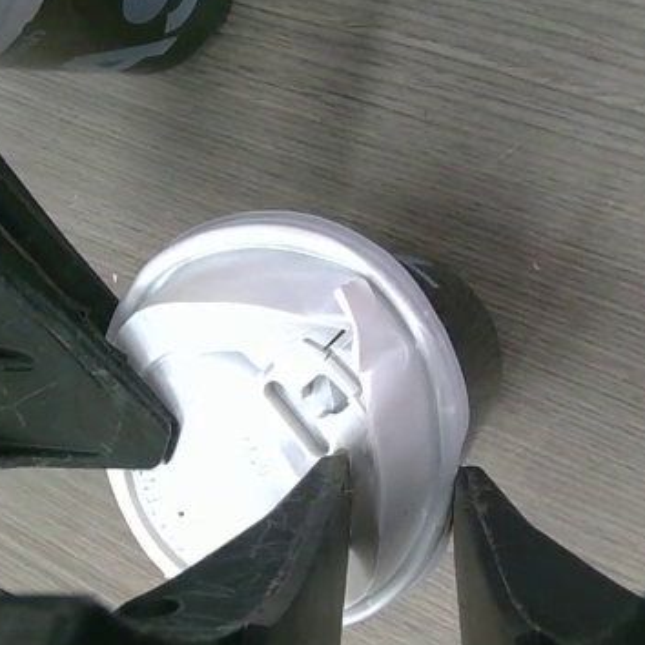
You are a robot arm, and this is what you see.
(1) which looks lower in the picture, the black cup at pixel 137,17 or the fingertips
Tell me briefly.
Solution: The fingertips are lower in the picture.
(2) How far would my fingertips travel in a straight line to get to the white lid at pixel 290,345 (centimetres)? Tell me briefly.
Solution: 3.8 cm from the fingertips.
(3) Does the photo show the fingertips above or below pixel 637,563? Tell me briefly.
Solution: The fingertips appear above pixel 637,563 in the photo.
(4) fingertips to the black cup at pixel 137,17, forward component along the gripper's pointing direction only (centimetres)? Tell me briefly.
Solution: Something like 11.6 cm.
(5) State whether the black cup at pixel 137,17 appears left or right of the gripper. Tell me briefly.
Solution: My answer: left.
